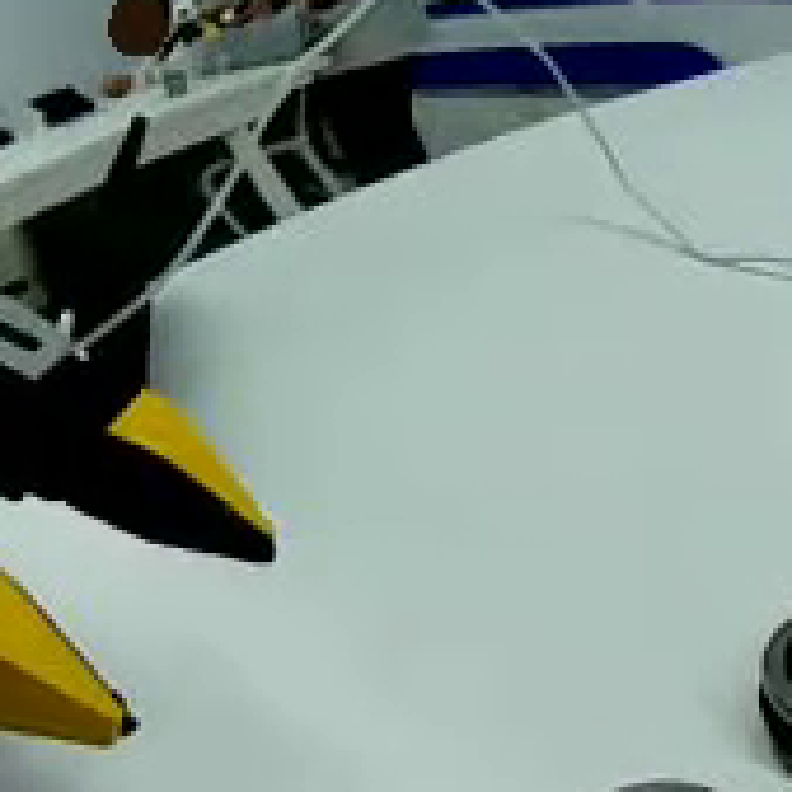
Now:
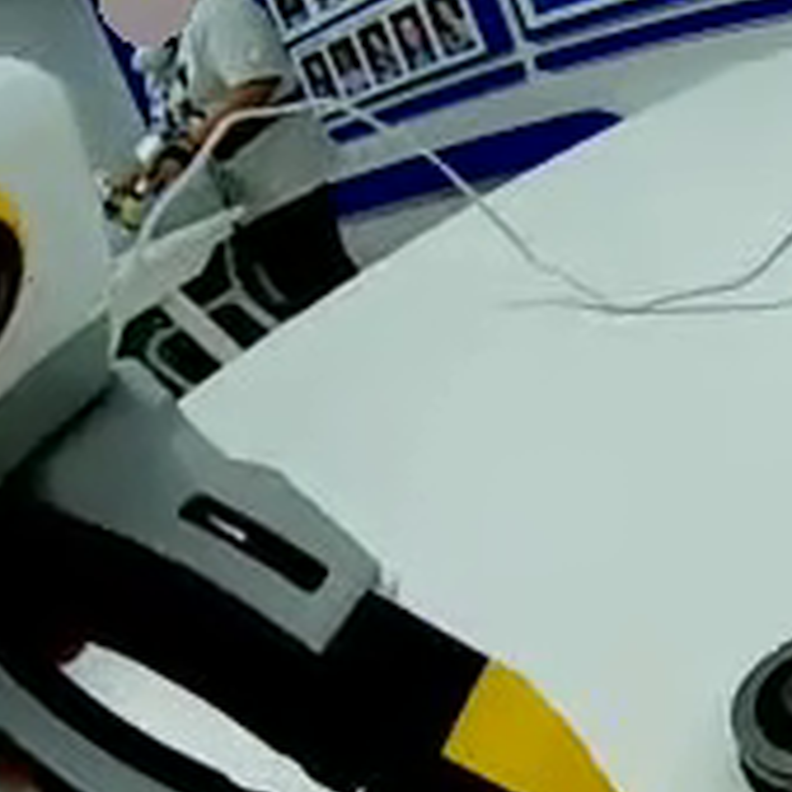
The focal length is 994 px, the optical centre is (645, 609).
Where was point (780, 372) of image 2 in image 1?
out of view
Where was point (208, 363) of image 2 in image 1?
[264, 213]
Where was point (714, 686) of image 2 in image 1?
[745, 626]
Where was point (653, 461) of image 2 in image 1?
[715, 407]
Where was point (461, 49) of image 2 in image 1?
out of view
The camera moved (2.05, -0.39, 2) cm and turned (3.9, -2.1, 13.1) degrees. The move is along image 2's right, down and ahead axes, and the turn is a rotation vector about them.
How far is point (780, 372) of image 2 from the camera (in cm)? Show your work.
Match in image 1: out of view, so can't triangulate
Depth by eye ≈ 35.0 cm
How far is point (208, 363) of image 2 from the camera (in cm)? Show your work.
Match in image 1: (264, 213)
Lens distortion: too large to triangulate
Depth by eye ≈ 201.7 cm
